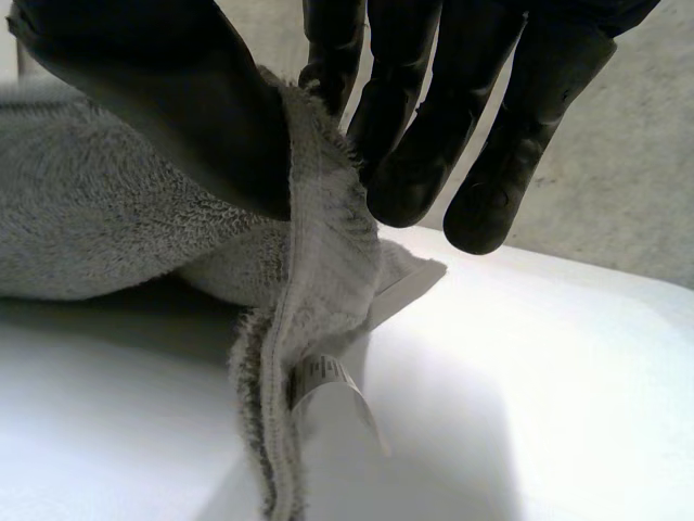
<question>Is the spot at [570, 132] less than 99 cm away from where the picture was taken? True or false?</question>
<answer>True</answer>
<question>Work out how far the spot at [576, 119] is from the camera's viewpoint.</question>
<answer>Approximately 60.0 cm</answer>
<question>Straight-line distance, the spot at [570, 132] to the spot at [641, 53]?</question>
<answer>Approximately 12.5 cm</answer>
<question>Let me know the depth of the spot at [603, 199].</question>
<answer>Approximately 61.5 cm</answer>
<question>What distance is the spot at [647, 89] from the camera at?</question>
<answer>Approximately 56.9 cm</answer>
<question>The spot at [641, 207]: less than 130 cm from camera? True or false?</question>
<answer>True</answer>
